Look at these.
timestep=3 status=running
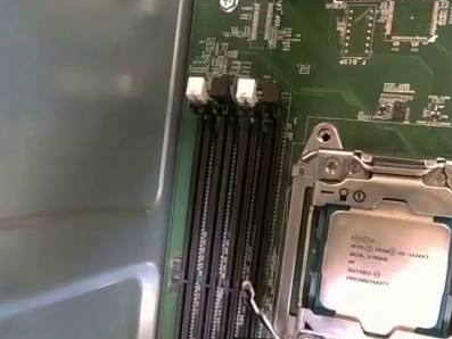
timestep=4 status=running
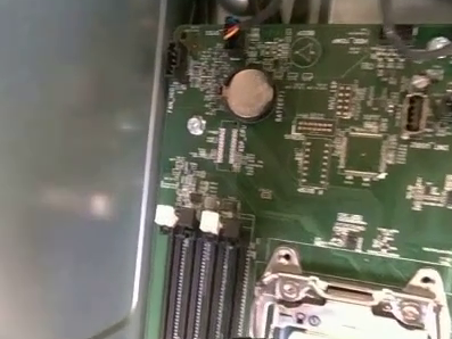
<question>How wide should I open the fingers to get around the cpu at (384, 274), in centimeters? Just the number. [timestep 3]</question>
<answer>4.3</answer>
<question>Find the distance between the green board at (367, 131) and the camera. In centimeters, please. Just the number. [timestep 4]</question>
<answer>17.5</answer>
